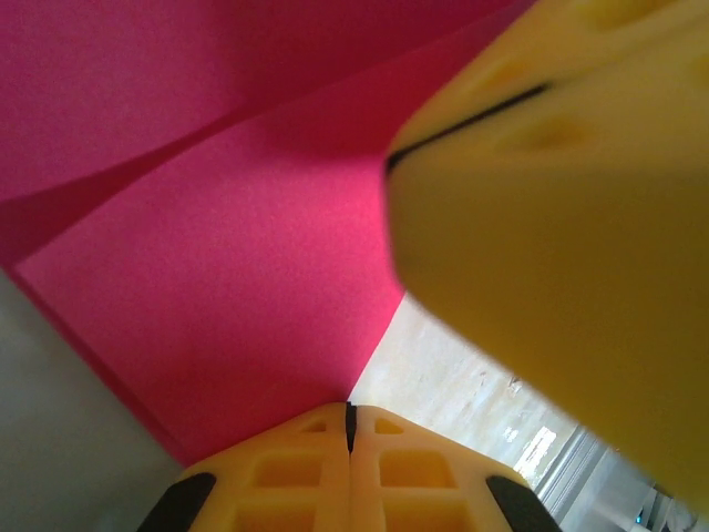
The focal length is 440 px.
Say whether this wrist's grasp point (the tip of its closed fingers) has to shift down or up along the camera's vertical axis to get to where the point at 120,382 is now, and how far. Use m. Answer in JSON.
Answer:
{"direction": "up", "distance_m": 0.019}

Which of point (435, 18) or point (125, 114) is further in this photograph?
point (435, 18)

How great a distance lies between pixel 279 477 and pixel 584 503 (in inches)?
13.67

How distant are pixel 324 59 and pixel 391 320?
53 millimetres

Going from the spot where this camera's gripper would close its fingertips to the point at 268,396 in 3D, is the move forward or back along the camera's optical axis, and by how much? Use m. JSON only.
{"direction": "back", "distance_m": 0.017}

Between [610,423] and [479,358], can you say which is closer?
[610,423]

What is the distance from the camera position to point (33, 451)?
0.06 metres

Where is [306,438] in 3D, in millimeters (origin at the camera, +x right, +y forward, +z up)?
(-7, 75, -29)

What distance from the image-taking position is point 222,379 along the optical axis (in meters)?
0.07

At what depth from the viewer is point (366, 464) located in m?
0.07

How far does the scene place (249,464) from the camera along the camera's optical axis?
0.07m

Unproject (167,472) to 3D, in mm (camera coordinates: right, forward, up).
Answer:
(-29, 70, -33)

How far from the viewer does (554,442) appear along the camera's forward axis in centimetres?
21.8

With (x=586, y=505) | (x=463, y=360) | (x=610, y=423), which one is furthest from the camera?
(x=586, y=505)

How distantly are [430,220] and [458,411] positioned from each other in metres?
0.11

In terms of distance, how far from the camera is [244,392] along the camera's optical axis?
73 millimetres

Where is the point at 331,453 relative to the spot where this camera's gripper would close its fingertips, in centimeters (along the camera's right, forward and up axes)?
(-0.3, -2.4, 0.5)

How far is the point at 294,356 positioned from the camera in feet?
0.25

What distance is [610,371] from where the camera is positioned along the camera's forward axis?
3.3 cm

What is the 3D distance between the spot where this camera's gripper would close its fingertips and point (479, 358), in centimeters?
5.4

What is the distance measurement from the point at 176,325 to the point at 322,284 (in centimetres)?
2.5

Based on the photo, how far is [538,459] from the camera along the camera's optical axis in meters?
0.21

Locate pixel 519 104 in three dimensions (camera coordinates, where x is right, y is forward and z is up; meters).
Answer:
(0.014, 0.036, 0.014)

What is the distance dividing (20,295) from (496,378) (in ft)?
0.44

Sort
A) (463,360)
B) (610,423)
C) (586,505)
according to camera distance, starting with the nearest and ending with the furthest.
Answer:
(610,423) → (463,360) → (586,505)

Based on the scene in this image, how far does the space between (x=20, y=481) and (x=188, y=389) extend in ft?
0.07
